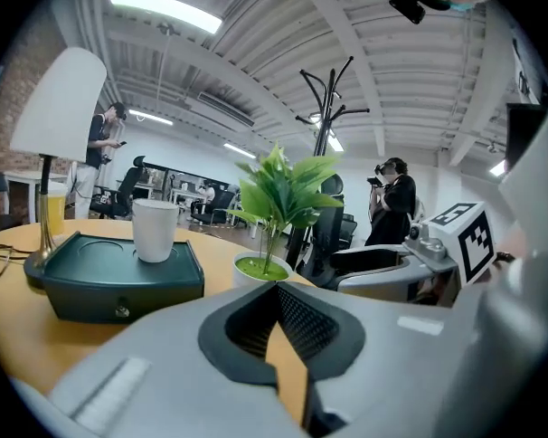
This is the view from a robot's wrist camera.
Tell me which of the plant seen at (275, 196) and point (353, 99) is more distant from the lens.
point (353, 99)
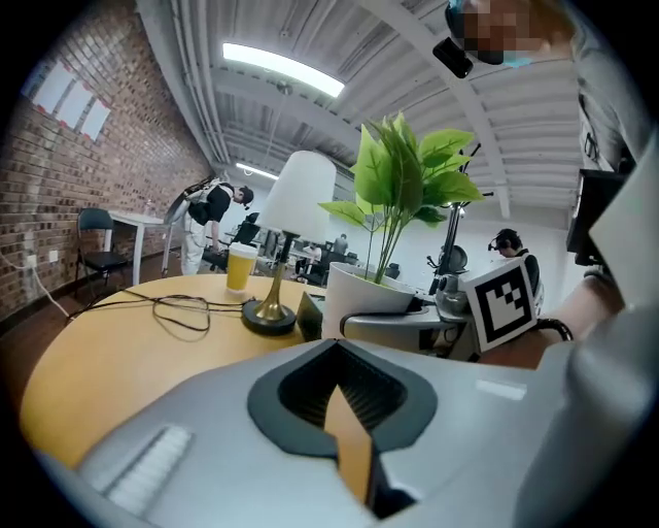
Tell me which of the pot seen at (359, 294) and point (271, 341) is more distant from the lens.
point (271, 341)
